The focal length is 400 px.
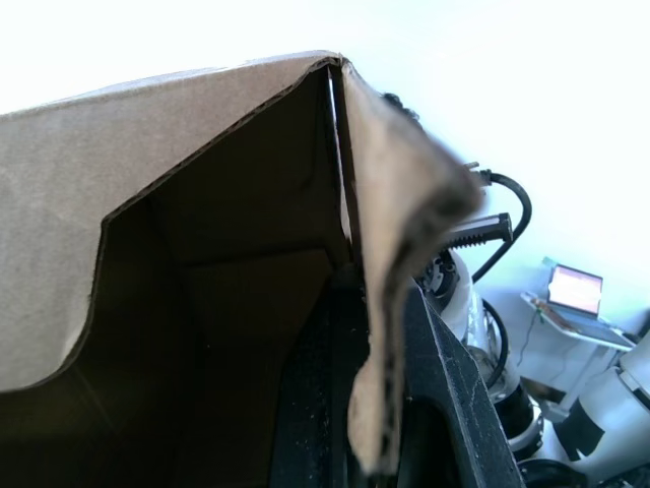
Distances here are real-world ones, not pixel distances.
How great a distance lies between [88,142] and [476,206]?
0.196ft

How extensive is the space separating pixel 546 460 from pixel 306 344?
1.126ft

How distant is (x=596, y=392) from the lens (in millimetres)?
322

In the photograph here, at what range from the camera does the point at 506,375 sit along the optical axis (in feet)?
0.994

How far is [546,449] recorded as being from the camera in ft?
1.052

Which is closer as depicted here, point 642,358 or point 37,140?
point 37,140

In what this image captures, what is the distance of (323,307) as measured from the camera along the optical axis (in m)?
0.076

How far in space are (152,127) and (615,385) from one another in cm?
37.9

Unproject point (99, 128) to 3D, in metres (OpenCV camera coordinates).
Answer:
(-0.033, -0.017, 0.059)

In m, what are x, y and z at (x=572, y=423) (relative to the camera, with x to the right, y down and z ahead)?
(0.210, 0.153, 0.332)

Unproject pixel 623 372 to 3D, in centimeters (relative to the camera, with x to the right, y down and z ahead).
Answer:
(23.4, 10.3, 30.8)

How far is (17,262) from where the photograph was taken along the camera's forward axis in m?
0.059

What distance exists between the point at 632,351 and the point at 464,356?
1.101ft

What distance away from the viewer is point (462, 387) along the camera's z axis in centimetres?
6.5

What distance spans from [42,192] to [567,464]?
400 mm

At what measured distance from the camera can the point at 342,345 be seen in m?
0.070

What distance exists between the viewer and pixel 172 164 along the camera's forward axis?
58 mm

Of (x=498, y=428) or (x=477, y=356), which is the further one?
(x=477, y=356)

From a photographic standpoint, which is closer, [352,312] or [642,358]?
[352,312]

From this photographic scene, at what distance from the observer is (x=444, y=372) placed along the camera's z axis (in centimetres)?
6.4

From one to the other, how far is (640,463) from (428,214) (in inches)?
14.27
